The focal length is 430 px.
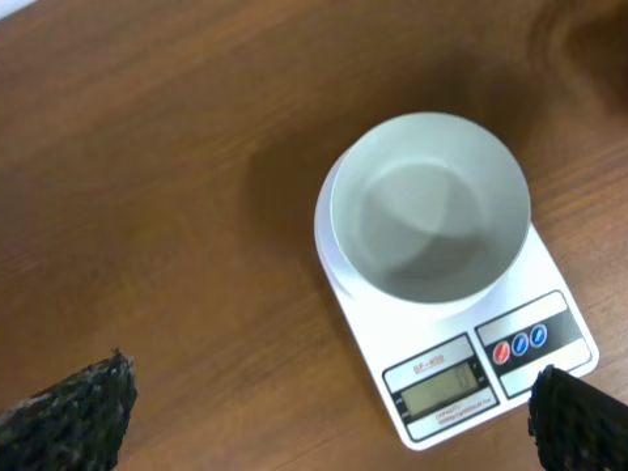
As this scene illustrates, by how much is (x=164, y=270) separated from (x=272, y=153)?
0.439 feet

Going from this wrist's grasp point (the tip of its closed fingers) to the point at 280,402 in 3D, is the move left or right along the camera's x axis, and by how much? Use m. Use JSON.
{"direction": "left", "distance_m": 0.030}

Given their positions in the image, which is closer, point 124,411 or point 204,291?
point 124,411

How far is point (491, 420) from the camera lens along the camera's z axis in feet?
1.00

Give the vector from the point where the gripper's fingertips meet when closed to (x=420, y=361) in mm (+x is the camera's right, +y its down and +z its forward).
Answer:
(72, 56, 204)

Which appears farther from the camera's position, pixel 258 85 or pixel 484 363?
pixel 258 85

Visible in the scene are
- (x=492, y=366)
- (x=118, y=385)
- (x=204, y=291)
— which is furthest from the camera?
(x=204, y=291)

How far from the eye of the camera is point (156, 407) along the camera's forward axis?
341 mm

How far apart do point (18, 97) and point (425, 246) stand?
1.321 ft

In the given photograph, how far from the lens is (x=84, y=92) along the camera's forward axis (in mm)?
407

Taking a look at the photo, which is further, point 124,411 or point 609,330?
point 609,330

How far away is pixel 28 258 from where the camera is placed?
1.254 feet

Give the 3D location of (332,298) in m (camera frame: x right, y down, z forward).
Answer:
(0.015, 0.050, 0.338)

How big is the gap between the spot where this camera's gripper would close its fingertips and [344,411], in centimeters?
24.8

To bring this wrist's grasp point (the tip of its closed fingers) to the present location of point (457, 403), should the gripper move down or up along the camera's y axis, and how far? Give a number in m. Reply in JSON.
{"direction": "down", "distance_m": 0.086}

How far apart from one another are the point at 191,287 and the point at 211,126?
0.466 ft

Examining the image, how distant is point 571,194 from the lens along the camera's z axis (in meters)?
0.33

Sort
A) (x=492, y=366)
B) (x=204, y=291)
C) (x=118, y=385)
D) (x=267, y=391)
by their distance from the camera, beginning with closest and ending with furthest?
(x=118, y=385)
(x=492, y=366)
(x=267, y=391)
(x=204, y=291)

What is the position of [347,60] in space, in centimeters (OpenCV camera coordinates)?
(3.0, -15.6, 37.7)

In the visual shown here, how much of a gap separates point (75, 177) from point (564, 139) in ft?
1.39

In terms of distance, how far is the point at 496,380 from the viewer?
294mm

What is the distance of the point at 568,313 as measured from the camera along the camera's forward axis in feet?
0.96

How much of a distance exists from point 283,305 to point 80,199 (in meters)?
0.21

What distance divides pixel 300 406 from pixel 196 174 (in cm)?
21.1

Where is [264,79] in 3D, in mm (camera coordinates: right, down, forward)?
(-44, -140, 384)

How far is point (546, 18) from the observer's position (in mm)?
359

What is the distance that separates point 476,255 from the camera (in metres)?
0.28
